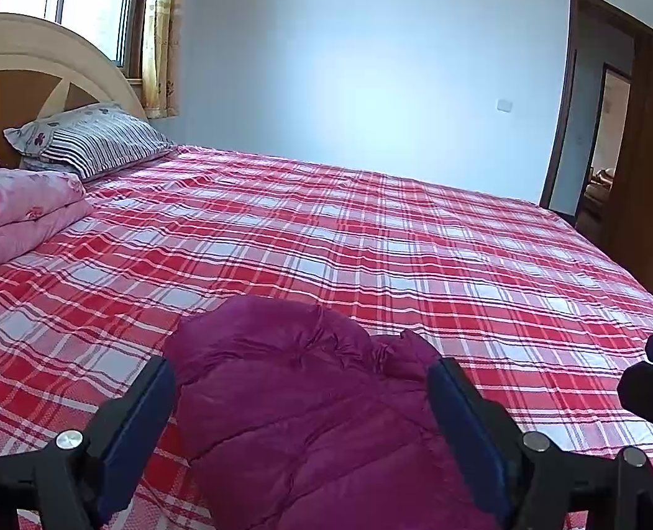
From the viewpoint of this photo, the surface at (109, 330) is thirty-nine centimetres away.
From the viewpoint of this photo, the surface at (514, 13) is one hundred eighty-two centimetres away.
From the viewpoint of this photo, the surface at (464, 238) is eighty-nine centimetres away.
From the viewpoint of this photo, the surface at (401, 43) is two hundred centimetres away.
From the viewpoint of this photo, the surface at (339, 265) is sixty-seven centimetres away.
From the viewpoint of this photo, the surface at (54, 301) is forty-one centimetres away.
